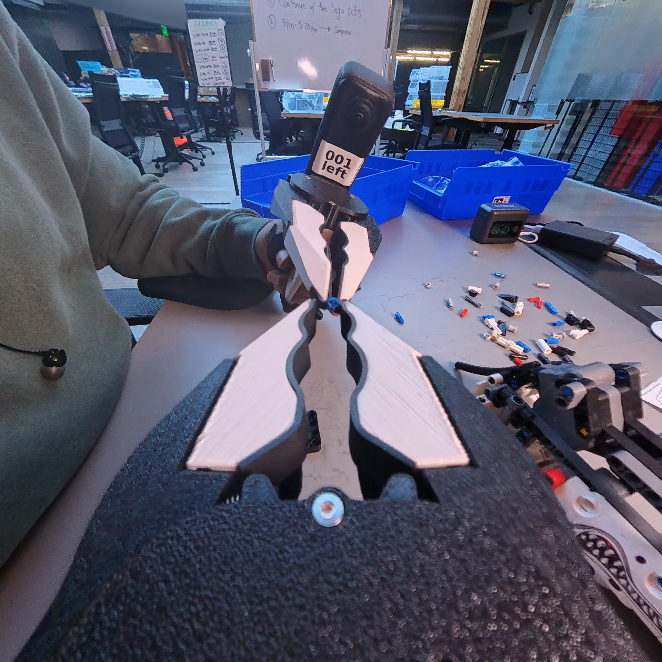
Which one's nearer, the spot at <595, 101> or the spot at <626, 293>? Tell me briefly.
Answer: That would be the spot at <626, 293>.
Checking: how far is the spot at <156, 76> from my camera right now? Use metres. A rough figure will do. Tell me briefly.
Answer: Approximately 4.3 meters.
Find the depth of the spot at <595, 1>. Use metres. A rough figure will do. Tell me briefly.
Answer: 3.7 meters.
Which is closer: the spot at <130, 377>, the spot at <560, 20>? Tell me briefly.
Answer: The spot at <130, 377> is nearer the lens.
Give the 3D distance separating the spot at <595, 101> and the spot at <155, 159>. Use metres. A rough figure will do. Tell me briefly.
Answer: roughly 6.3 meters
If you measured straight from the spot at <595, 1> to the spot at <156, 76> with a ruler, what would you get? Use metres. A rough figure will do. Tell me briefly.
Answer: Close to 6.3 meters.
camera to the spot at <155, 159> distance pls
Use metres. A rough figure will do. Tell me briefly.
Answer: It's about 3.9 meters away.
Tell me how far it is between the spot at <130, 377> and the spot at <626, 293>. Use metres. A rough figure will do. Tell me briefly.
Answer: ~0.6 meters
